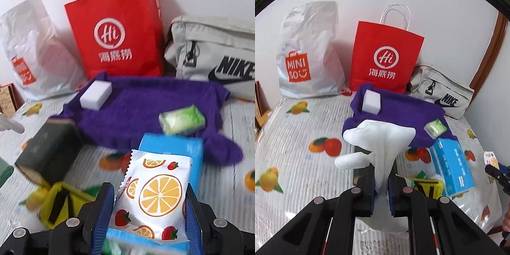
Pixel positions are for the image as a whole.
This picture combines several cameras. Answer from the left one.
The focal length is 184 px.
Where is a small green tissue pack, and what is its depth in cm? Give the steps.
Pixel: (183, 118)
Opposite edges: (161, 128), (204, 117)
Size in pixels = sqrt((204 - 161)^2 + (128 - 117)^2) = 44 px
Real size ≈ 8.0 cm
Distance = focal length * real size / size in pixels = 184 * 8.0 / 44 = 33.5 cm
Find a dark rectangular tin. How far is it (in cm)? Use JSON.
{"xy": [49, 148], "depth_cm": 27.3}
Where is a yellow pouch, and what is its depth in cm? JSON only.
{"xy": [57, 203], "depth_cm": 23.8}
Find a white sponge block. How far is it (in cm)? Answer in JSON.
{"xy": [95, 92], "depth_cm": 42.6}
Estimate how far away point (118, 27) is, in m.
0.390
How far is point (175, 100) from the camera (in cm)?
41.2
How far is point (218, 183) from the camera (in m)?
0.256
